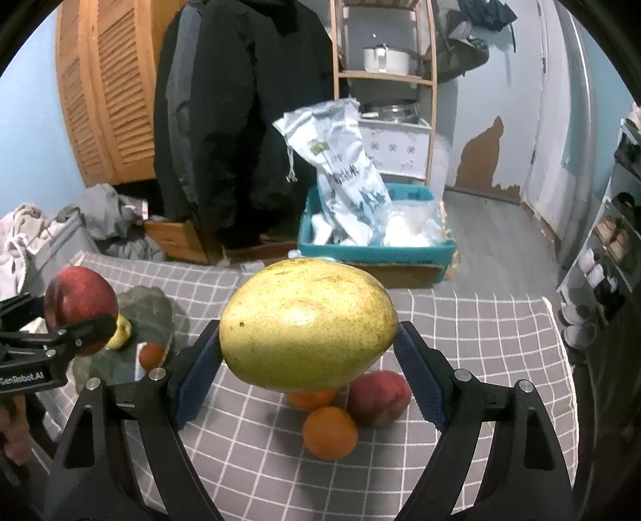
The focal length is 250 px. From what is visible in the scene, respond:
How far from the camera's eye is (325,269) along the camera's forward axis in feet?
0.34

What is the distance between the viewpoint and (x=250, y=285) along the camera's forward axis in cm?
10.3

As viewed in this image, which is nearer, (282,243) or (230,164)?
(230,164)

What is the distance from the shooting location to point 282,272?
0.337 feet

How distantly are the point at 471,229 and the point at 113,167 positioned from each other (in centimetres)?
173.9

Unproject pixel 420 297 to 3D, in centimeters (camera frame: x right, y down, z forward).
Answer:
(16.6, 5.8, 34.4)

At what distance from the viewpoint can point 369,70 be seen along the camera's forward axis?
57.7cm

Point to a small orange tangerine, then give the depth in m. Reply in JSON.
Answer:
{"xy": [151, 355], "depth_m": 0.281}

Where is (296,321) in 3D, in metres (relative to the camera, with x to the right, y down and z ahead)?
(-0.005, 0.022, 0.085)

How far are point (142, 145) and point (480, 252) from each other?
1483 mm

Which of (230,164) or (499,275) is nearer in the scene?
(230,164)

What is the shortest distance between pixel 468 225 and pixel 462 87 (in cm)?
82.8

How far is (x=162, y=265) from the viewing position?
1.494 feet

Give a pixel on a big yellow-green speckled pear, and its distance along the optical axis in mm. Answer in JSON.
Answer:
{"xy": [308, 325], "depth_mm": 85}

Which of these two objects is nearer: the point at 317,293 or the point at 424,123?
the point at 317,293

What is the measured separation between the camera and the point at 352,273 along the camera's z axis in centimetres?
10.4

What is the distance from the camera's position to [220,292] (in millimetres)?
392

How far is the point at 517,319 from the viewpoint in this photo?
0.30 meters

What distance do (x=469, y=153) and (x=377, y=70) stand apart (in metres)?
1.06
